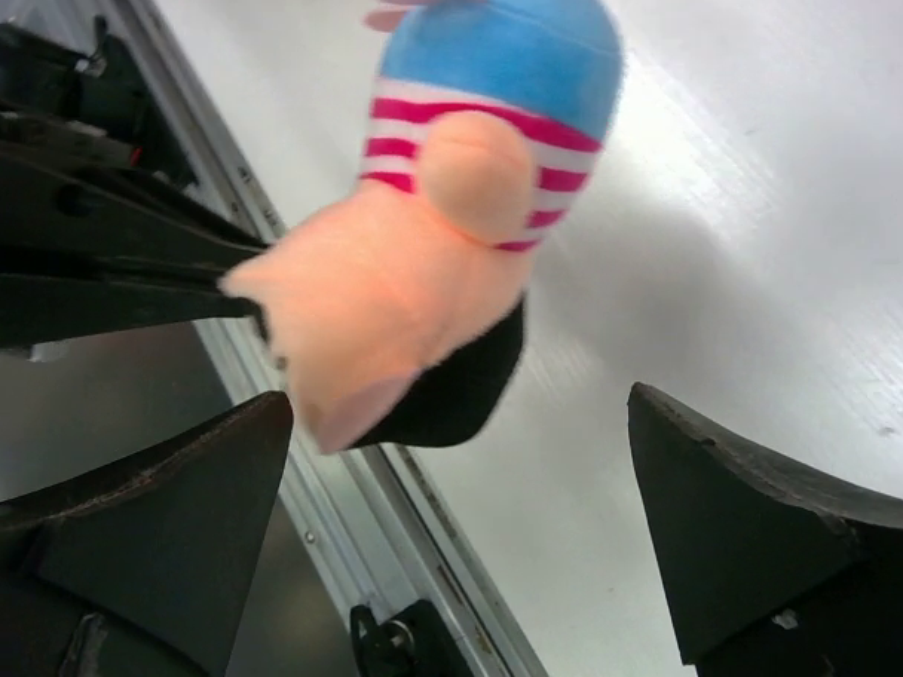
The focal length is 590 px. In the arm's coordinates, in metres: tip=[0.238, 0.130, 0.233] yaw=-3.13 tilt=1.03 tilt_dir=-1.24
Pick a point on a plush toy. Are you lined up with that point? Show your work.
Plush toy: pixel (499, 82)
Going straight down, the gripper lands at: (643, 382)
Offset right in the picture ≈ 0.012 m (measured in the arm's xy plane; from this camera angle, the point appears left of the landing spot)
Offset up in the picture ≈ 0.081 m
Picture right, in the arm's axes = (cos(yaw), sin(yaw)) = (cos(-3.13), sin(-3.13)) = (-1.000, -0.012)
Picture up, in the arm's axes = (-sin(yaw), cos(yaw)) = (0.012, -1.000)
Move = offset right × picture right + offset up × picture up = 0.012 × (-1.000, -0.012) + 0.081 × (0.012, -1.000) = (-0.011, -0.081) m
New position = tip + move = (0.238, 0.130) + (-0.011, -0.081) = (0.227, 0.049) m
Length of the move = √((-0.011)² + (-0.081)²) = 0.082 m
Lined up (within 0.02 m)? 0.082 ≥ 0.02, so no
